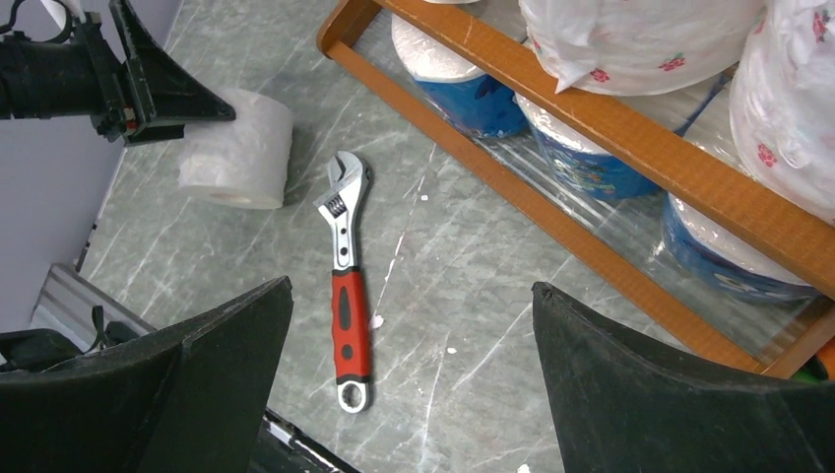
The off-center distance of the plain white roll @ [235, 153] from the gripper centerline is 17.9 cm to the left.
Moving straight along its axis, the tool tip reaches the level of the wrench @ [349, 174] after 24.3 cm.
The camera sees the plain white roll @ [235, 153] at a depth of 41.2 cm.
